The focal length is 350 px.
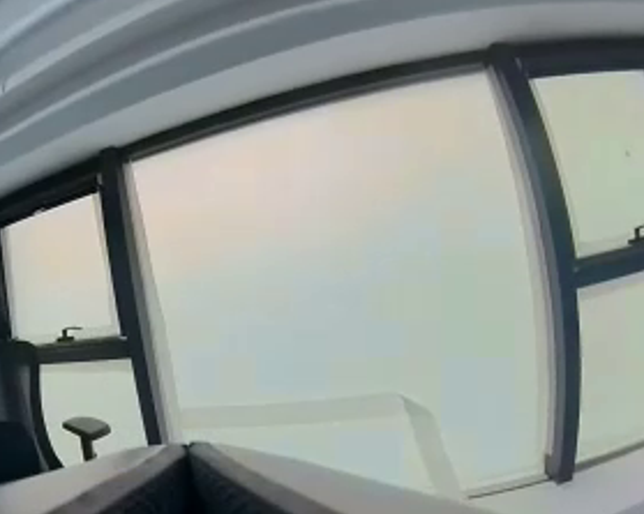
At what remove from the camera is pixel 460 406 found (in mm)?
1360

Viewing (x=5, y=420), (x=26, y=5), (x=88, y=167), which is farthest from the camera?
(x=88, y=167)

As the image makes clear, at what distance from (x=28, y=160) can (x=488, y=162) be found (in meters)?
1.897

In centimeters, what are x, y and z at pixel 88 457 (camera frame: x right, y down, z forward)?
(-67.8, 64.8, 81.1)

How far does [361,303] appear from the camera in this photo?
1.373 meters

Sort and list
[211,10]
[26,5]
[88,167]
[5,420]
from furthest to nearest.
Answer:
[88,167] > [211,10] > [5,420] > [26,5]

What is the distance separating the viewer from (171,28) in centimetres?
106.2

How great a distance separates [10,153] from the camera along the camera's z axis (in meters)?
1.052

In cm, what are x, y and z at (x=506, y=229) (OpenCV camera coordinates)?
(71.5, -10.6, 138.3)

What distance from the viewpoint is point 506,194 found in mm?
1388

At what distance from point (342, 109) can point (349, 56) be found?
0.752 ft

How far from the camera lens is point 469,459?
4.437 feet

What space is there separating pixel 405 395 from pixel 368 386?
14.9 centimetres

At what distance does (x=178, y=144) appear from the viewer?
1380mm

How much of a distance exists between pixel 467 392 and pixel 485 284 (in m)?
0.414

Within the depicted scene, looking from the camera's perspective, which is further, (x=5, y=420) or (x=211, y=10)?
(x=211, y=10)

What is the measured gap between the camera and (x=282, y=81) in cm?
126.7

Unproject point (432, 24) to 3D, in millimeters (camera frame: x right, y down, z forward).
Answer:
(418, -763, 1111)

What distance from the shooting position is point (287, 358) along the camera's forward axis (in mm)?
1365

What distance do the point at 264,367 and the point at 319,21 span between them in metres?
1.281

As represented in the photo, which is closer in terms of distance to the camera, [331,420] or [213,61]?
[213,61]

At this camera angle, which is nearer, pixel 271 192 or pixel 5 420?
pixel 5 420

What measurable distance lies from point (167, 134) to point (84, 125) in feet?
1.215
